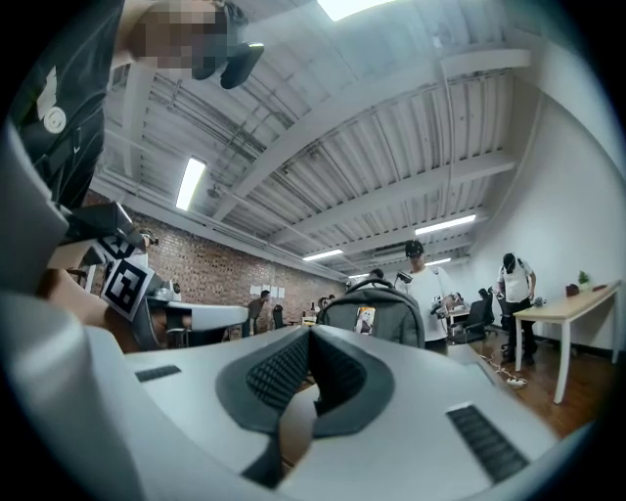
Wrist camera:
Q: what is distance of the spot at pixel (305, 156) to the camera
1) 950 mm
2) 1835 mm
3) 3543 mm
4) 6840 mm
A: 2
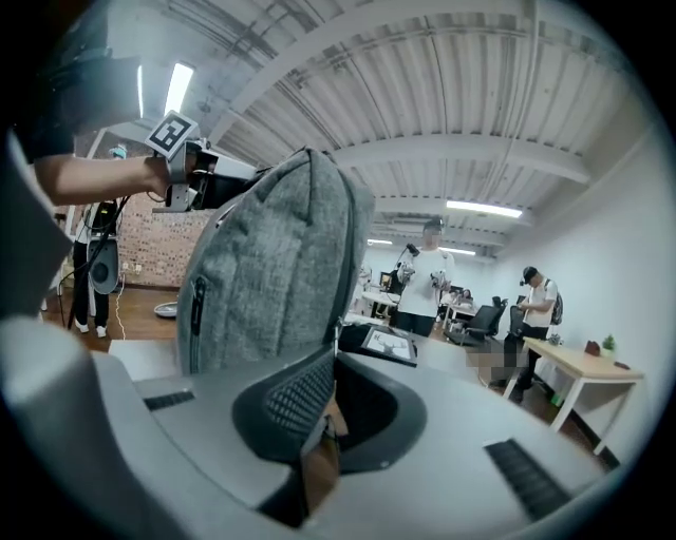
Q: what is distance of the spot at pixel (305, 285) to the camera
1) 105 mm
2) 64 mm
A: 1
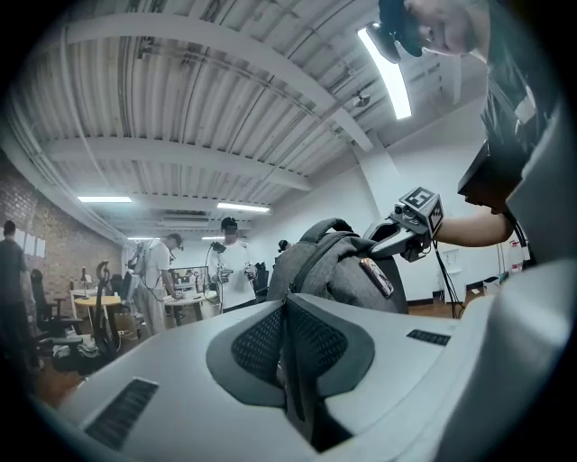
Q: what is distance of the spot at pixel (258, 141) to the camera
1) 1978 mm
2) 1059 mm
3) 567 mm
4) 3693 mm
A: 1
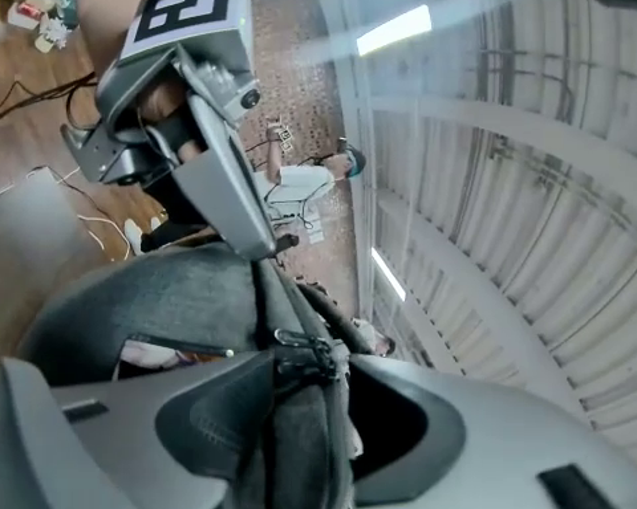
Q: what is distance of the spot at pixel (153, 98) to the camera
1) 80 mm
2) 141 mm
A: 1
